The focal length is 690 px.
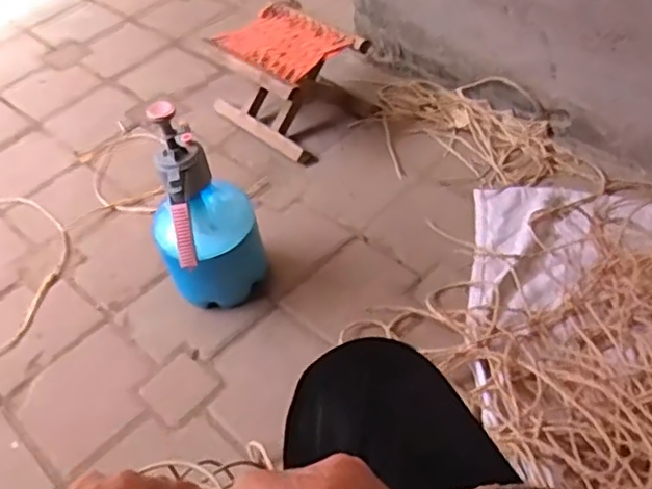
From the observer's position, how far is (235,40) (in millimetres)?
1417

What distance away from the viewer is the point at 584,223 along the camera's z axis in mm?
1207

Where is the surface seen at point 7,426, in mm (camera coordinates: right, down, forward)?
(-475, 271, 1029)

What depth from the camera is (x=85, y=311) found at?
3.875 feet

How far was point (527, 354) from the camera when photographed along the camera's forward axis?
3.295ft

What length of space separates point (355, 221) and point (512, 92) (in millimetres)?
446

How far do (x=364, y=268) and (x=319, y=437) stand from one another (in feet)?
2.28

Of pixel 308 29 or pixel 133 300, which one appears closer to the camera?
pixel 133 300

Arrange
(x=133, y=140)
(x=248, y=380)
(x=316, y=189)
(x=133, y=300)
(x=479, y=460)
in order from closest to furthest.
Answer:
1. (x=479, y=460)
2. (x=248, y=380)
3. (x=133, y=300)
4. (x=316, y=189)
5. (x=133, y=140)

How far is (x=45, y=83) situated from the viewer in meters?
1.69

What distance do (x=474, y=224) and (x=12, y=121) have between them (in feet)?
3.60

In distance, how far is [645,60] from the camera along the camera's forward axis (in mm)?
1150

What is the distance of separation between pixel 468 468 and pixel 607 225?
0.83 m

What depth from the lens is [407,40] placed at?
1.51 metres

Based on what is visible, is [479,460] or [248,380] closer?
[479,460]

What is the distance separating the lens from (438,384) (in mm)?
526

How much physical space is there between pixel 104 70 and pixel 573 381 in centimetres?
133.1

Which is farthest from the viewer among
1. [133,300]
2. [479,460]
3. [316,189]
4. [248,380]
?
[316,189]

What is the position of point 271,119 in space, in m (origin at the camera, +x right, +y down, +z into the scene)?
(-0.116, -0.268, 1.466)

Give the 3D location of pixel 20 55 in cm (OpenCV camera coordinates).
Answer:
(-80.8, -49.9, 180.1)

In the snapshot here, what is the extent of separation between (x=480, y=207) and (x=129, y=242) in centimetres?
65.4

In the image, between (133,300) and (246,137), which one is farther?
(246,137)

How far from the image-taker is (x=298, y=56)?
1.33 m
